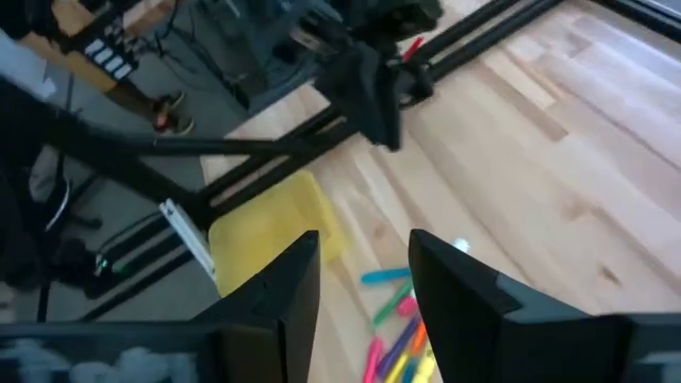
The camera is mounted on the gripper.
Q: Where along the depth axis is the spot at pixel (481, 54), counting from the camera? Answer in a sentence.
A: The camera is separated from the spot at pixel (481, 54) by 569 mm.
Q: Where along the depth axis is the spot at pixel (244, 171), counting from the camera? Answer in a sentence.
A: The camera is separated from the spot at pixel (244, 171) by 627 mm.
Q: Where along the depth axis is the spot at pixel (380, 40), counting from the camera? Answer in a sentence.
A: The camera is separated from the spot at pixel (380, 40) by 317 mm.
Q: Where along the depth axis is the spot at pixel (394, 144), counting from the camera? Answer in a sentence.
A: The camera is separated from the spot at pixel (394, 144) by 320 mm.
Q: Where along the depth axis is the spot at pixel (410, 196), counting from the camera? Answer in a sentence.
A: The camera is separated from the spot at pixel (410, 196) by 501 mm.
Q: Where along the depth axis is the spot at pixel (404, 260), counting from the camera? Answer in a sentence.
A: The camera is separated from the spot at pixel (404, 260) by 461 mm.
